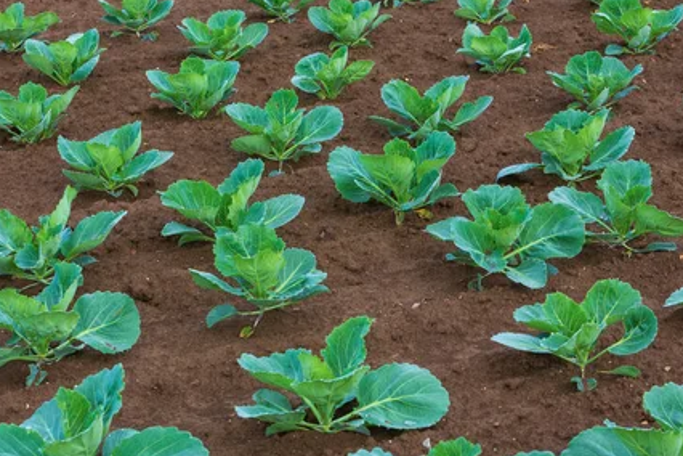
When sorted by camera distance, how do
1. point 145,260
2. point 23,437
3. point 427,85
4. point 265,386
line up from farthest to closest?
point 427,85
point 145,260
point 265,386
point 23,437

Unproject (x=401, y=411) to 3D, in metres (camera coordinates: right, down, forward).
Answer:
(0.17, 0.51, 3.44)

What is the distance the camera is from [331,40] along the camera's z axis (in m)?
6.41

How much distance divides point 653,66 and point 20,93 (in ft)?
9.78

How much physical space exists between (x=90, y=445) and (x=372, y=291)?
1400 mm

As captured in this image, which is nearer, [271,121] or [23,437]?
[23,437]

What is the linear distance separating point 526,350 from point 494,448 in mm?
487

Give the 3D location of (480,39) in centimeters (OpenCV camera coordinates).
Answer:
(65, -89, 582)

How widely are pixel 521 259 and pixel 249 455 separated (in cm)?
131

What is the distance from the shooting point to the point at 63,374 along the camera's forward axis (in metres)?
3.83

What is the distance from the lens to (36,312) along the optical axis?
3729mm

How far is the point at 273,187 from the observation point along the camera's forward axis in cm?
498

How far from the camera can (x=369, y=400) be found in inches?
137

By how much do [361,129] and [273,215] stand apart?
1201 millimetres

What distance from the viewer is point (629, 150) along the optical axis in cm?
520

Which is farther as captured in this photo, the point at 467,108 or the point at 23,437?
the point at 467,108

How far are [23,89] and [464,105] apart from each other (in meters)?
1.93

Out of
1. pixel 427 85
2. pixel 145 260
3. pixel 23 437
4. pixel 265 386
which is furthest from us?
pixel 427 85

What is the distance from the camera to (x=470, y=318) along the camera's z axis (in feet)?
13.4

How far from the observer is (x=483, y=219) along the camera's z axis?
13.7 feet

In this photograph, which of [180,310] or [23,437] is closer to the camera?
[23,437]

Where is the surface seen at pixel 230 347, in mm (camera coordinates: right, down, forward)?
(-359, 384, 3933)

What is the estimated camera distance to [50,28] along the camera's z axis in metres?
6.71
